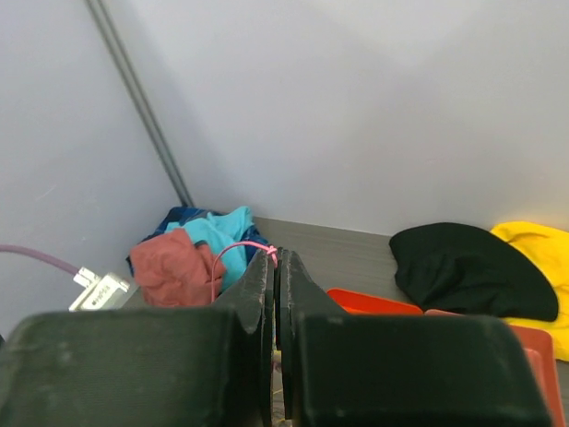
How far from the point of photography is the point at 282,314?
83 millimetres

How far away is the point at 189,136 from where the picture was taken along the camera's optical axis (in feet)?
3.038

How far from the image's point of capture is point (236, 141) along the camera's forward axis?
869 millimetres

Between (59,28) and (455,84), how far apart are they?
0.750 metres

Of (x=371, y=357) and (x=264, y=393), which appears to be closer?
(x=371, y=357)

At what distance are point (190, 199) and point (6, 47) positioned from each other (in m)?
0.559

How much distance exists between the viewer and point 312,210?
908 mm

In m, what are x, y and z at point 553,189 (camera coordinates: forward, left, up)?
(0.620, -0.469, 0.042)

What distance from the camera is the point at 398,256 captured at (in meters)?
0.762

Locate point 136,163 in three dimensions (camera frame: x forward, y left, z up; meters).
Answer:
(0.921, 0.376, 0.127)

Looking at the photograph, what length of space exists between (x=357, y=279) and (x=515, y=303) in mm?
291

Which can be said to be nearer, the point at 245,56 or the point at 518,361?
the point at 518,361

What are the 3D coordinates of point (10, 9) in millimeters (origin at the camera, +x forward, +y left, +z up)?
(636, 482, 359)

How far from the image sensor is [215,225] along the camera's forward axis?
87.3 cm

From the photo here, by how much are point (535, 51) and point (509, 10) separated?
7.0 centimetres

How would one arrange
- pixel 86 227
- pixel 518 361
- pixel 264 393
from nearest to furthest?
1. pixel 518 361
2. pixel 264 393
3. pixel 86 227

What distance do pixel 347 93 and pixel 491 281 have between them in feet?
1.403

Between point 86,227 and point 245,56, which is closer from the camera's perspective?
point 245,56

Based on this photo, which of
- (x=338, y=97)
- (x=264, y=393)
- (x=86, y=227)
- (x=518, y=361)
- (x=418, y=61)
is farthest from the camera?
(x=86, y=227)

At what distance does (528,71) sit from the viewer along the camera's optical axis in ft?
1.730

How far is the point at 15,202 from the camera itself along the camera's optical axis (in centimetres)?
68.4

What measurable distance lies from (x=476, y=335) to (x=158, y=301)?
0.789 metres

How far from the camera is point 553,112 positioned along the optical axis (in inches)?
21.55
